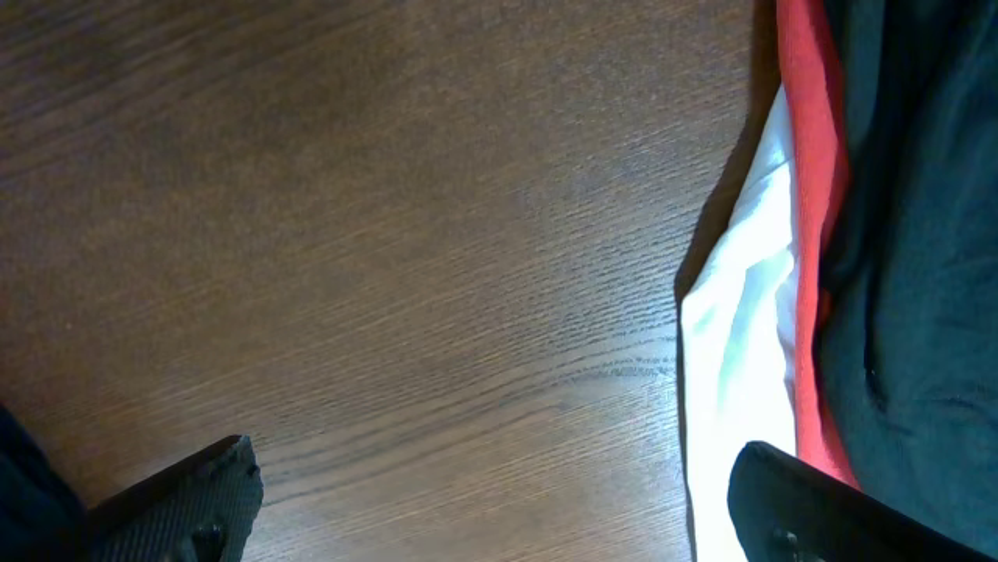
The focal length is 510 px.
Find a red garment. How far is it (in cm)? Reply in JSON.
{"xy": [808, 56], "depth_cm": 17.3}
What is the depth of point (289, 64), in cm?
18.2
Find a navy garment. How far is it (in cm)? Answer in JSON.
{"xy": [906, 356], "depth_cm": 19.5}
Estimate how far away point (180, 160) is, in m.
0.191
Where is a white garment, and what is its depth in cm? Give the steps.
Location: (739, 303)
Edge pixels: (681, 323), (793, 325)
Apparent size = √((793 − 681)² + (325 − 323)²) = 112 px
Actual size ≈ 4.6 cm
Distance from the camera = focal length × actual size ÷ apparent size = 510 × 4.6 ÷ 112 = 20.9 cm
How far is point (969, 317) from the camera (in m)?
0.202
